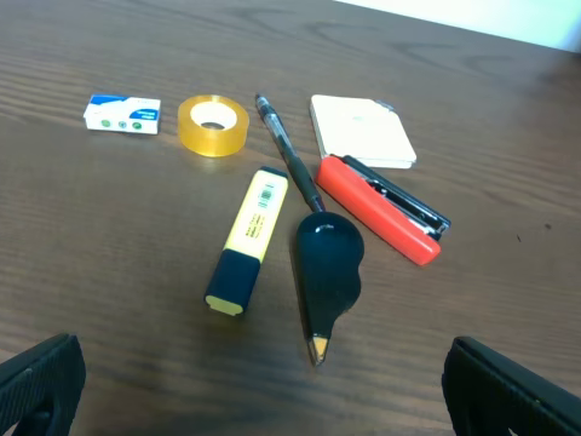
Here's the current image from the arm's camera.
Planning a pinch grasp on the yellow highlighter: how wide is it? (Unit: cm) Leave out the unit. 2.4
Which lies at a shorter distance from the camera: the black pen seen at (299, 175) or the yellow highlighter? yellow highlighter
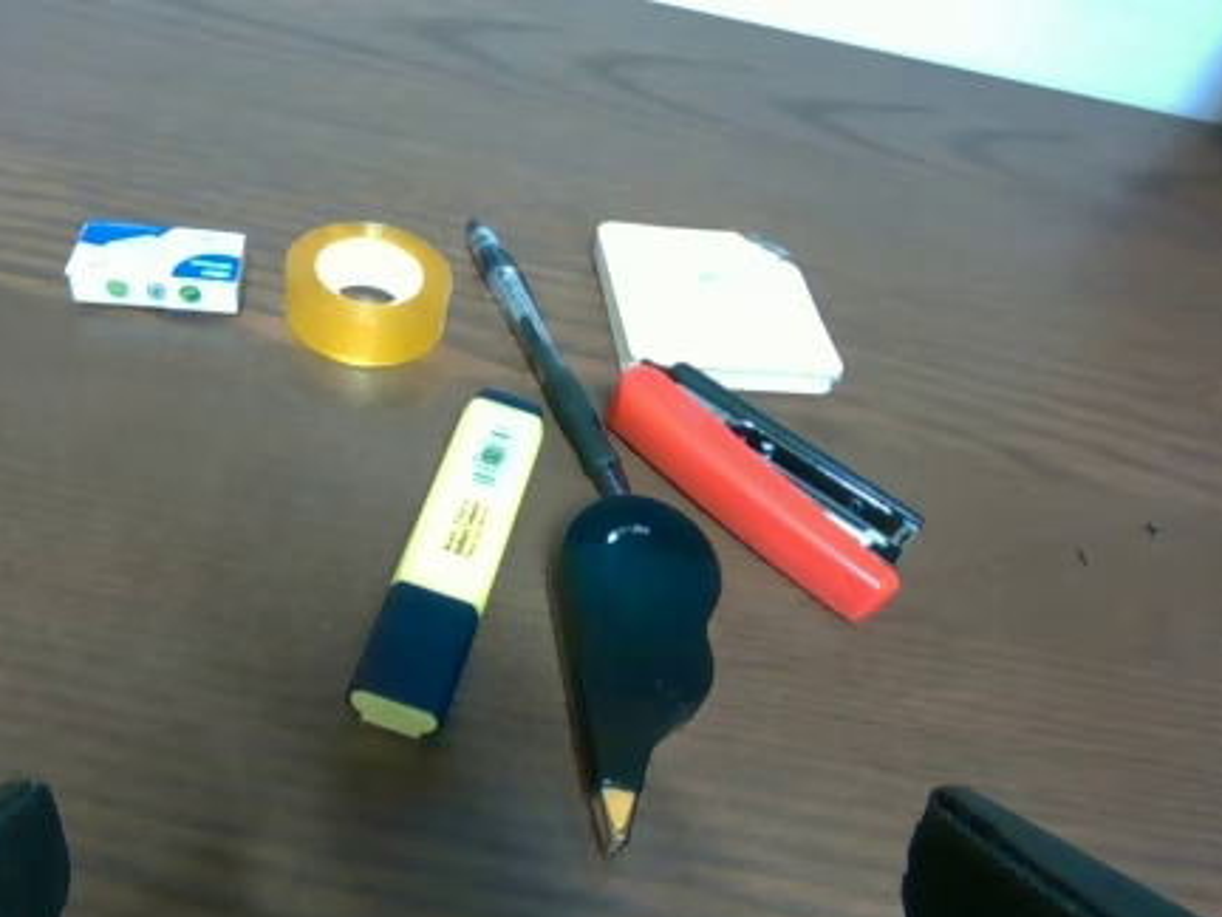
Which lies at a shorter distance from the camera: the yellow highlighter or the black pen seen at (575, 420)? yellow highlighter
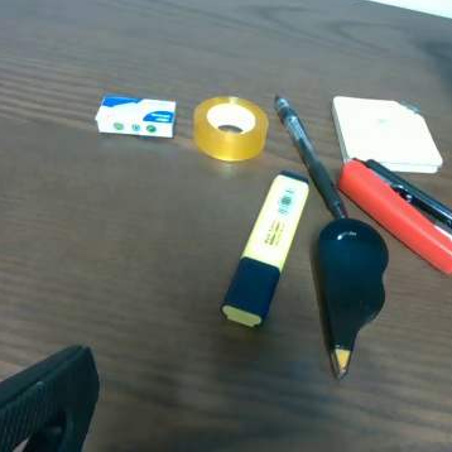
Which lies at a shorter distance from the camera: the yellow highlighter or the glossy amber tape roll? yellow highlighter
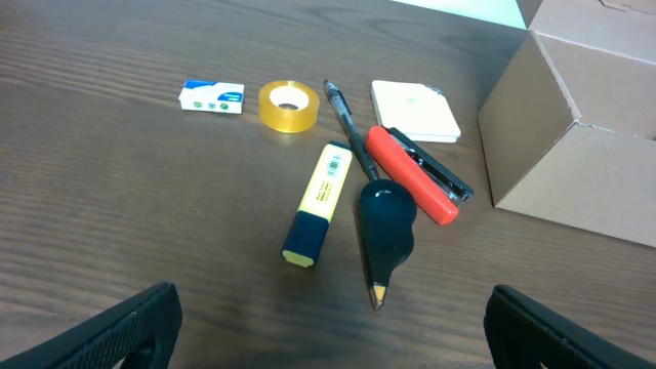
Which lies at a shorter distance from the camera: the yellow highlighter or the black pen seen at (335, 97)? yellow highlighter
